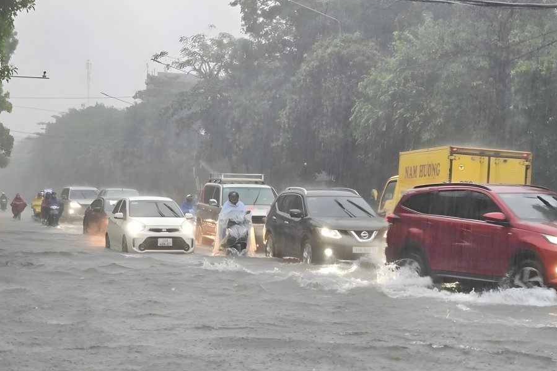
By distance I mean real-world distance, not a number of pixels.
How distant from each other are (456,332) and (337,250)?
25.6 feet

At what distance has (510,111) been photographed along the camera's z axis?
3031cm

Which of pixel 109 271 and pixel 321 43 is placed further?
pixel 321 43

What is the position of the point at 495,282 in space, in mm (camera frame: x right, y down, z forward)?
(2927, 1313, 11708)

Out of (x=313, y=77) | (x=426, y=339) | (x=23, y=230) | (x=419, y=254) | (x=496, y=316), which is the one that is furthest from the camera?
(x=313, y=77)

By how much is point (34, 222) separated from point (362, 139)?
1815 centimetres

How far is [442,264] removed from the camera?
1270 centimetres

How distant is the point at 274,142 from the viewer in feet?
163

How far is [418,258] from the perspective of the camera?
1334 centimetres

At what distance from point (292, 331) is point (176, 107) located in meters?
49.2

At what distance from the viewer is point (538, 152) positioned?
2897 centimetres

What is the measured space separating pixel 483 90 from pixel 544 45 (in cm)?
292

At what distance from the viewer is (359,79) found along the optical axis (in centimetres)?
4275

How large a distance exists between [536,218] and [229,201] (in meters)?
8.12

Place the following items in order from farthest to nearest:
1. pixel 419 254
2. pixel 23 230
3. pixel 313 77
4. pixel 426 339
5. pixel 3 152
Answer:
pixel 3 152
pixel 313 77
pixel 23 230
pixel 419 254
pixel 426 339

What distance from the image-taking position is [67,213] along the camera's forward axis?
1592 inches

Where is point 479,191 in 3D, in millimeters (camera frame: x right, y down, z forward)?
(2925, 81, 12619)

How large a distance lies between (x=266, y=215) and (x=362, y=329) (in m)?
14.4

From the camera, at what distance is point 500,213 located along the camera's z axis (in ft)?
38.8

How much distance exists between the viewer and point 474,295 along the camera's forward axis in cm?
1169

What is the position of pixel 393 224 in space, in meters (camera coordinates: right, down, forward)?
(1.87, 0.64, 14.20)

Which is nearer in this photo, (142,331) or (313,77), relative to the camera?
(142,331)

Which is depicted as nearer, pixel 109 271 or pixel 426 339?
pixel 426 339
